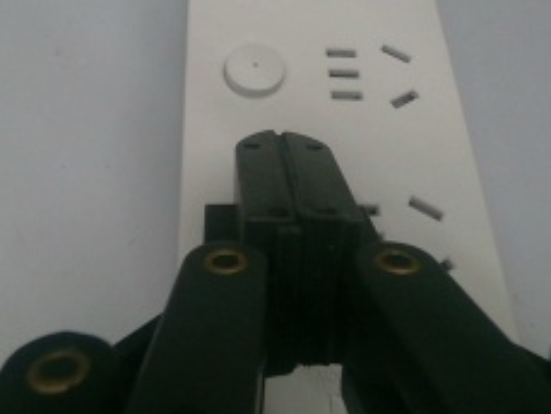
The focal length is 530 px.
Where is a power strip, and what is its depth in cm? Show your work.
Location: (318, 56)
Edges: (186, 98), (458, 98)
Apparent size = 458 - 186 = 272 px
True size ≈ 6.6 cm
Distance from the camera = focal length * true size / apparent size = 530 * 6.6 / 272 = 12.9 cm
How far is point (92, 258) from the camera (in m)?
0.13
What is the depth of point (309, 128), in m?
0.12
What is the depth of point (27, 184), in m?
0.14
